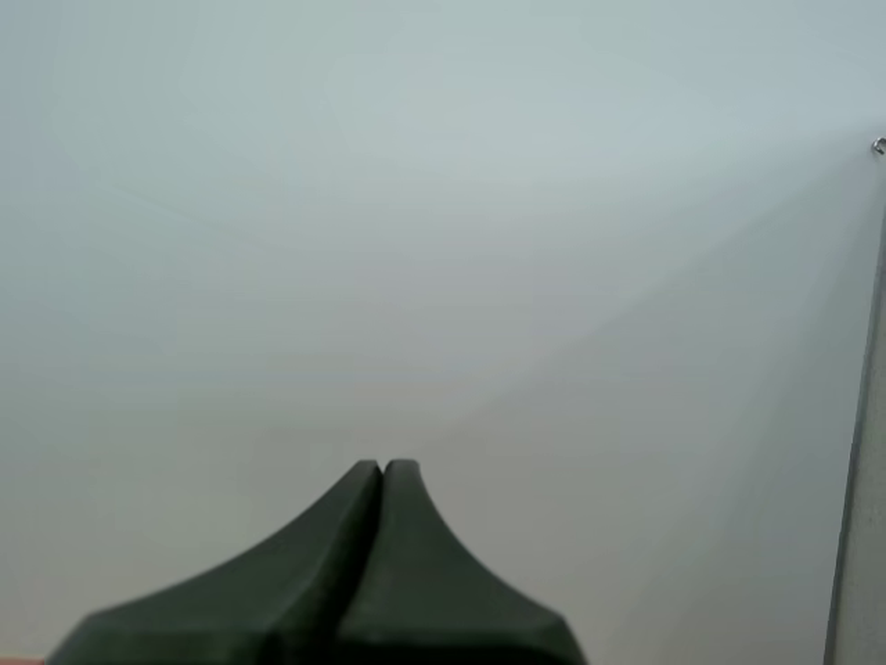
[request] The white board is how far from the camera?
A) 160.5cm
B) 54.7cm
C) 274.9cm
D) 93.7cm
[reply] B
